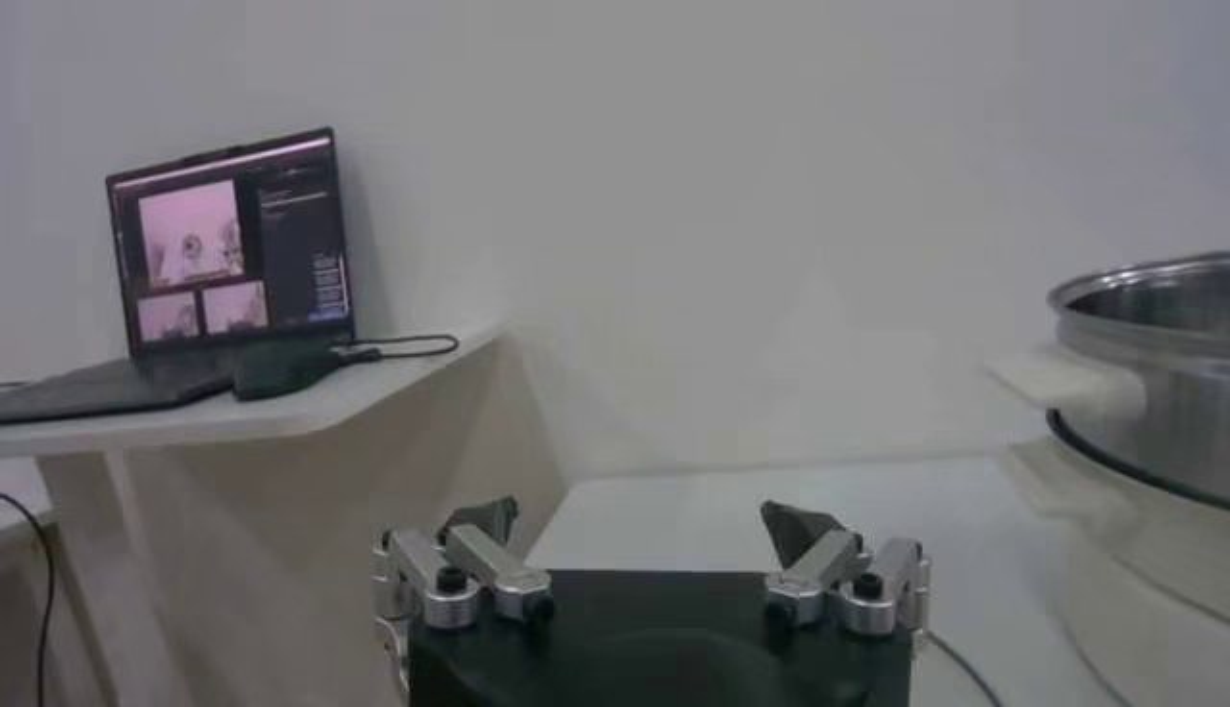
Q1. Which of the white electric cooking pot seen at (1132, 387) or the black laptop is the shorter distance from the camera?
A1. white electric cooking pot

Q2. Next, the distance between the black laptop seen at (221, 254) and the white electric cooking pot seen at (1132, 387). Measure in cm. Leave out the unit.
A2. 91.0

